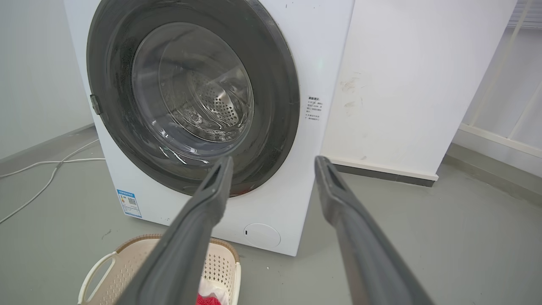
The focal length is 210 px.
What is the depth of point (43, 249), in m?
0.620
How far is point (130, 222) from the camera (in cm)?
74.2
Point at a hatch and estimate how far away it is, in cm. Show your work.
Pixel: (262, 235)
Endpoints: (243, 230), (280, 241)
Apparent span = √((280 − 243)² + (241 − 230)²) = 39 px
Actual span ≈ 11.3 cm
Distance = focal length × actual span / apparent span = 210 × 11.3 / 39 = 60.8 cm
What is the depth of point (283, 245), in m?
0.630
